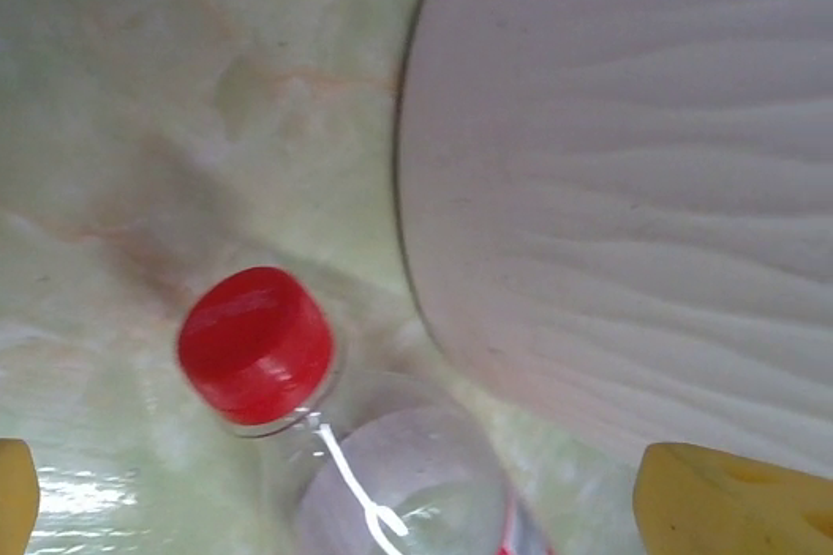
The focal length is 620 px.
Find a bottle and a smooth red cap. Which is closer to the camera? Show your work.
Bottle: pixel (402, 522), depth ≈ 14.8 cm
Smooth red cap: pixel (255, 348), depth ≈ 11.4 cm
Comparison: 11.4 < 14.8
Closer to the camera: smooth red cap
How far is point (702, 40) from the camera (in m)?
0.120
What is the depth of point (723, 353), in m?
0.125
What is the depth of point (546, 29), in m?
0.147
